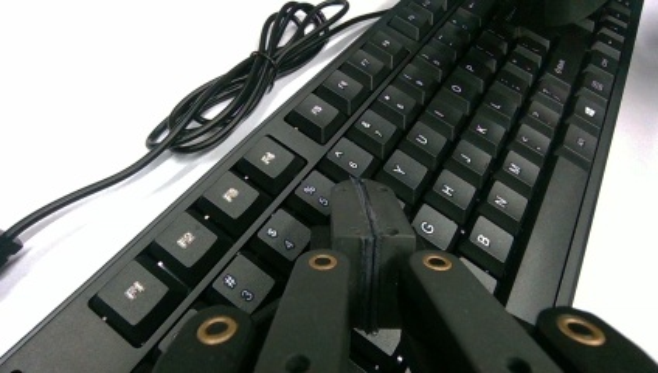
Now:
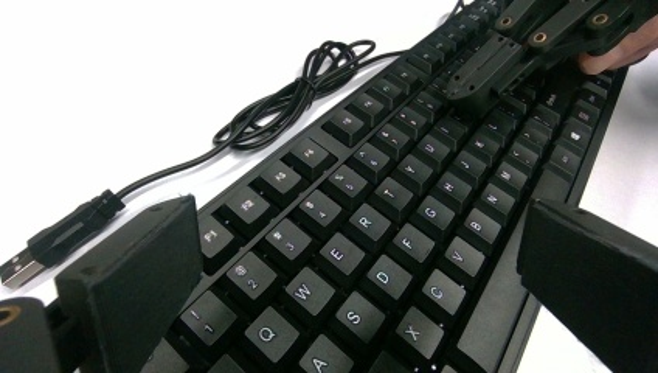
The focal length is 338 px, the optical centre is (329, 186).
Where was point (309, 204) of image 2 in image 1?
[271, 231]
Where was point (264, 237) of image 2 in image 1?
[211, 284]
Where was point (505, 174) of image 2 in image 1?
[513, 168]
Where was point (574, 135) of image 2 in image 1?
[589, 111]
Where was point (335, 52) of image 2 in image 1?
[301, 15]
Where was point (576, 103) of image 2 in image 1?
[587, 69]
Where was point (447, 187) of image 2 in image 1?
[446, 190]
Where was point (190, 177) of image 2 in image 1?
[118, 193]
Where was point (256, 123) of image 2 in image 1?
[203, 115]
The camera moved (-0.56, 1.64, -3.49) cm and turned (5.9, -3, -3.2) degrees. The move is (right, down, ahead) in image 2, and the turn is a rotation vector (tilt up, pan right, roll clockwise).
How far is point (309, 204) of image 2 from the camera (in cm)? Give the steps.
Same point in image 1: (271, 231)
Lens distortion: small
Corrected for the turn = (271, 231) rotated by (-5.9, 3, 3.2) degrees = (285, 264)
Parallax in y = 264 - 204 = 60 px
Pixels from centre = 264 - 186 = 78 px
Depth = (focal length * move down - pixels from centre * move ahead) / parallax = (338 * 1.64 - 78 * (-3.49)) / 60 = (554.32 - (-272.22)) / 60 = 826.54 / 60 = 13.8 cm
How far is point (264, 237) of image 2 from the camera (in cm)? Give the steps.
Same point in image 1: (211, 284)
Lens distortion: small
Corrected for the turn = (211, 284) rotated by (-5.9, 3, 3.2) degrees = (220, 314)
Parallax in y = 314 - 237 = 77 px
Pixels from centre = 314 - 186 = 128 px
Depth = (focal length * move down - pixels from centre * move ahead) / parallax = (338 * 1.64 - 128 * (-3.49)) / 77 = (554.32 - (-446.72)) / 77 = 1001.04 / 77 = 13.0 cm
